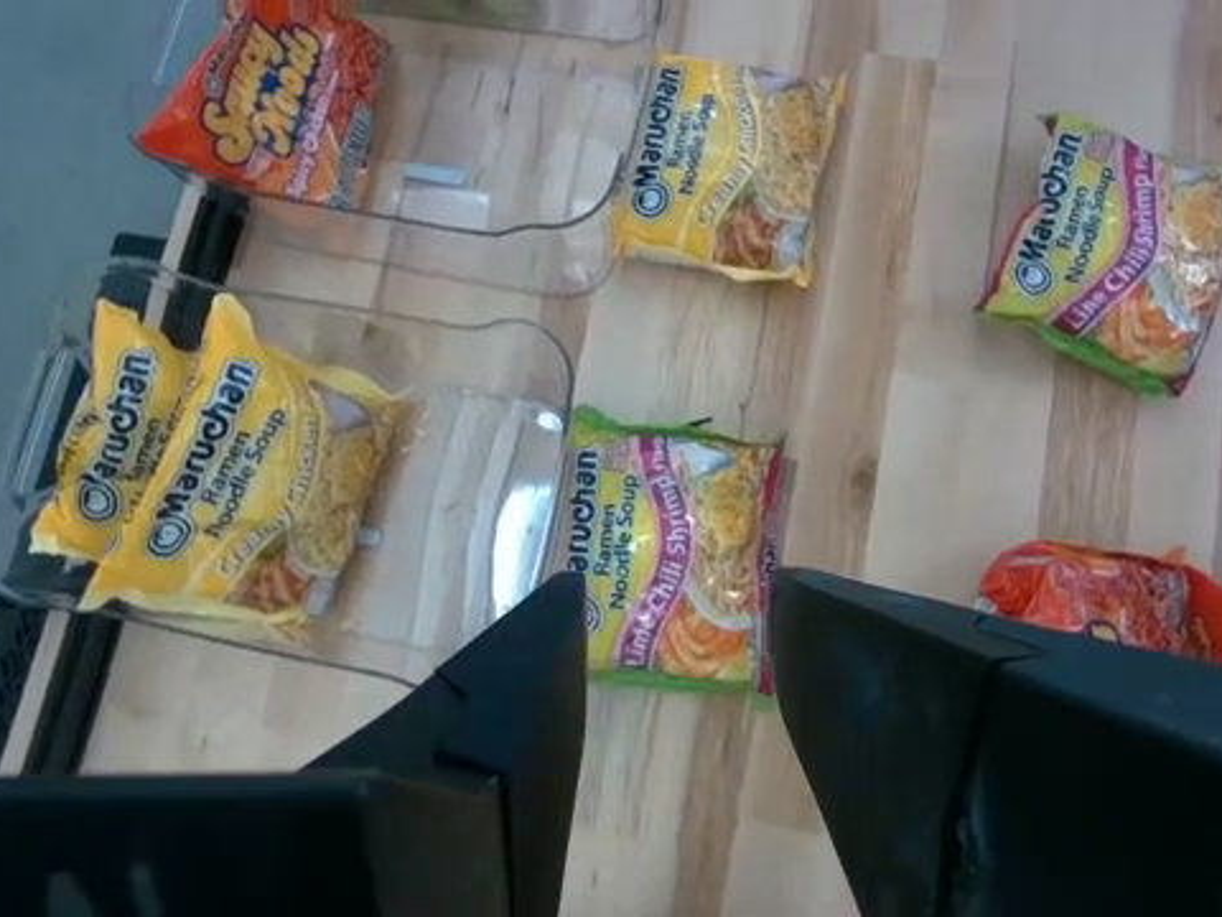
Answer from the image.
In terms of width, is the yellow Maruchan packet at pixel (x=737, y=123) smaller than 2 inches? Nope
Is the green packet at pixel (x=670, y=485) wider than a width of 2 inches? Yep
where is the green packet at pixel (x=670, y=485) relative to the yellow Maruchan packet at pixel (x=737, y=123) in camera left/right, up/down, forward/back terms? (in inches) 1.6 inches to the left, then 7.9 inches down, then 1.3 inches back
